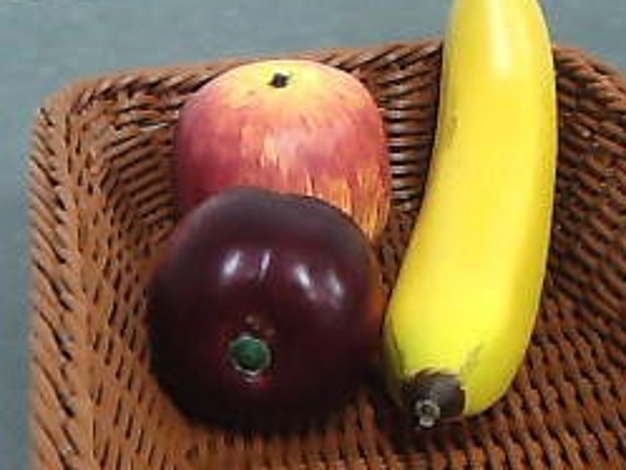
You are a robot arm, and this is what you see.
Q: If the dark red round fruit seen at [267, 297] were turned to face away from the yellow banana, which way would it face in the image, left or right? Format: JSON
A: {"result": "left"}
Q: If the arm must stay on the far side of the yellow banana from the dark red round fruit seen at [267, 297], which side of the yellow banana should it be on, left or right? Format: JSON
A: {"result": "right"}
